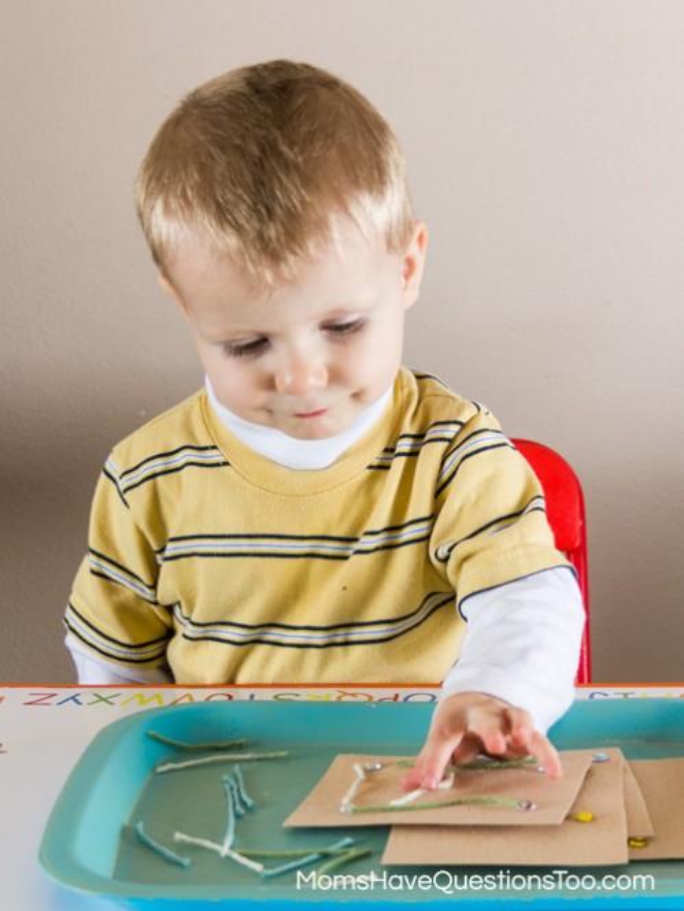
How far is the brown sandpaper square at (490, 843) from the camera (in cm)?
87.9
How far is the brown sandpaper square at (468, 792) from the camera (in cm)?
92.6
